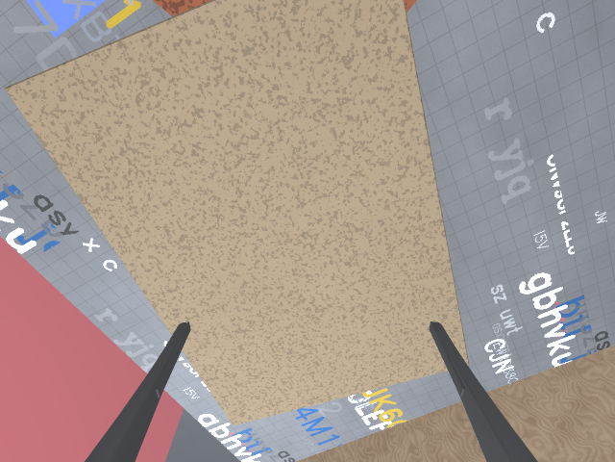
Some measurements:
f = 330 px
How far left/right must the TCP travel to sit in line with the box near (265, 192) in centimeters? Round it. Left 2 centimetres.
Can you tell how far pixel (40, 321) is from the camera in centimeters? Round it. 37 centimetres.
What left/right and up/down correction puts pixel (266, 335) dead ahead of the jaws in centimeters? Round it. Left 3 centimetres, down 6 centimetres.
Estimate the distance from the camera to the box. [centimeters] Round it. 17 centimetres.
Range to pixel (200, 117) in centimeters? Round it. 16 centimetres.
